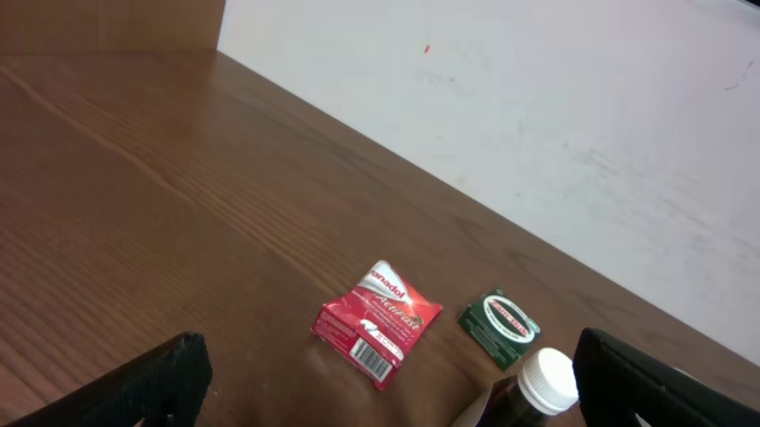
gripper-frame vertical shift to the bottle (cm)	11 down
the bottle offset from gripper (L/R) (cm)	8 to the right
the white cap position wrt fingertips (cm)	9 to the right; 9 down; 7 forward
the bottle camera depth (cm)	21
